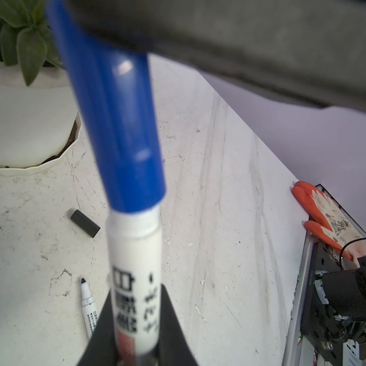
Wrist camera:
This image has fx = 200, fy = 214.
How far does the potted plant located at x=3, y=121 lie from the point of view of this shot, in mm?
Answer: 134 millimeters or so.
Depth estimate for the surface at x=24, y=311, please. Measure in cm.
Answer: It's about 15.8 centimeters away.
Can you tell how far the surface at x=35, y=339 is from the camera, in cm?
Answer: 15.6 centimeters from the camera.
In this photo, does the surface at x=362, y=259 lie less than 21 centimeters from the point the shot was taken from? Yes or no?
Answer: no
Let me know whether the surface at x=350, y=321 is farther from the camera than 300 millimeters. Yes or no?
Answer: yes
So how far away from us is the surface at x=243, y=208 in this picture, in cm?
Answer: It's about 41.2 centimeters away.
